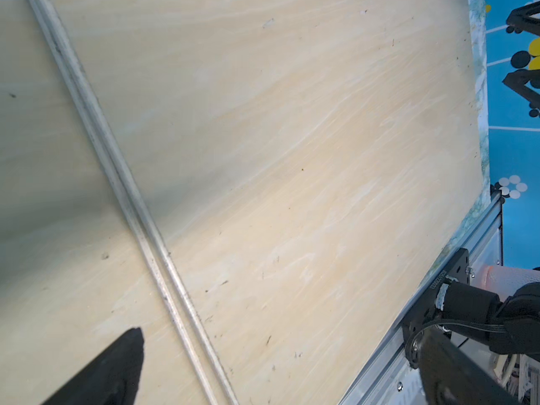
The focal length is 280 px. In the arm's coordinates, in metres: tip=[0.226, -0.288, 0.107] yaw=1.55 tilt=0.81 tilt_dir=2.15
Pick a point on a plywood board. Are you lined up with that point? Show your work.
Plywood board: at (286, 95)
Where the gripper would land if lowered straight down: (177, 276)
Offset right in the image ≈ 0.075 m
Offset up in the image ≈ 0.104 m
Image right, in the arm's axes = (cos(yaw), sin(yaw)) = (cos(1.55), sin(1.55)) = (0.021, 1.000)
Image up, in the arm's axes = (-sin(yaw), cos(yaw)) = (-1.000, 0.021)
Move = offset right × image right + offset up × image up = 0.075 × (0.021, 1.000) + 0.104 × (-1.000, 0.021) = (-0.102, 0.077) m
Target = tip + move = (0.226, -0.288) + (-0.102, 0.077) = (0.124, -0.211) m
Distance to move = √((-0.102)² + 0.077²) = 0.128 m
Lined up (within 0.02 m)? 0.128 ≥ 0.02, so no
